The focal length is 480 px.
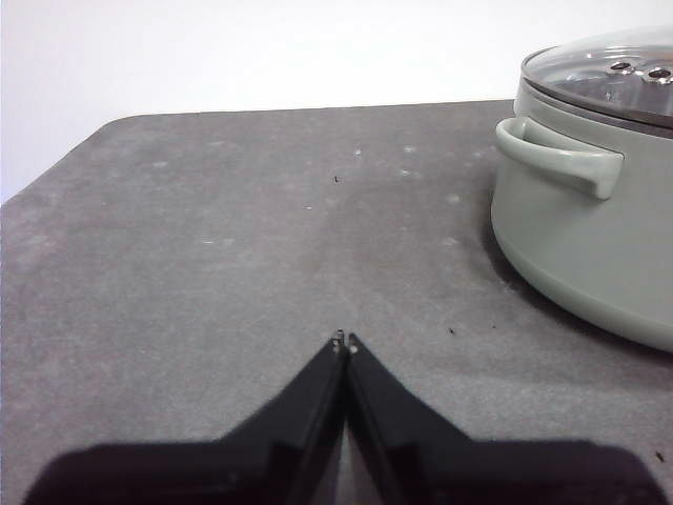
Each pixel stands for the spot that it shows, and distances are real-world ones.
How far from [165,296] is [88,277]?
2.90 inches

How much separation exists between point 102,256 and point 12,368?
127 mm

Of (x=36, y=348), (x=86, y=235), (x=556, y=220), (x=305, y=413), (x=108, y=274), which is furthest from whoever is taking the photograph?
(x=86, y=235)

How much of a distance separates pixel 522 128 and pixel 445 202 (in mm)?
181

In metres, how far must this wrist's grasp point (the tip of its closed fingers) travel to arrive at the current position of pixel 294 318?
0.196

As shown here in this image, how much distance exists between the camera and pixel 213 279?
0.366 m

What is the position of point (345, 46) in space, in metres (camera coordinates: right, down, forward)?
(0.002, -0.307, 0.714)

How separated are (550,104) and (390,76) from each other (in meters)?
0.511

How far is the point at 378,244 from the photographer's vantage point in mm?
404

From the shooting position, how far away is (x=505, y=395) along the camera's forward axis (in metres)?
0.262

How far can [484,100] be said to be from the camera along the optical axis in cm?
77.2

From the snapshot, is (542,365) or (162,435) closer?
(162,435)

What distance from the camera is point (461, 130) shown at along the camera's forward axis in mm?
646

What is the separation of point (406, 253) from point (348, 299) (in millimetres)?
77

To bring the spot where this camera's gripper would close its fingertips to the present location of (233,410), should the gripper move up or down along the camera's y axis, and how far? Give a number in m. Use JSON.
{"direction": "down", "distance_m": 0.059}

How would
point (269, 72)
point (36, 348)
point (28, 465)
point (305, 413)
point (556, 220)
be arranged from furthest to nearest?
point (269, 72) > point (36, 348) > point (556, 220) > point (28, 465) > point (305, 413)

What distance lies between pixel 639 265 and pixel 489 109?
531 mm

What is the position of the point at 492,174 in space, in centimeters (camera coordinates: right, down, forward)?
(16.2, -8.6, 52.1)

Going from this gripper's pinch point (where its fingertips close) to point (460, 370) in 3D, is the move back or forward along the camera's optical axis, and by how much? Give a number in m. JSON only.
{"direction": "forward", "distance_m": 0.145}

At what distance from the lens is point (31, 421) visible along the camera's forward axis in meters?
0.258

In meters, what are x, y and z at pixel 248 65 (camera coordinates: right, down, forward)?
(-0.144, -0.281, 0.719)

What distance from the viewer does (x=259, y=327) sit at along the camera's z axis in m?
0.317

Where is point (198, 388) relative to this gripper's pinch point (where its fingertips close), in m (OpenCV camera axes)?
(-0.084, 0.051, 0.142)

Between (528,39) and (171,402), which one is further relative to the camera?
(528,39)

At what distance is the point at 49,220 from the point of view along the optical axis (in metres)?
0.457

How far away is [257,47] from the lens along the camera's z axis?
0.706m

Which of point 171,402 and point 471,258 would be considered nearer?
point 171,402
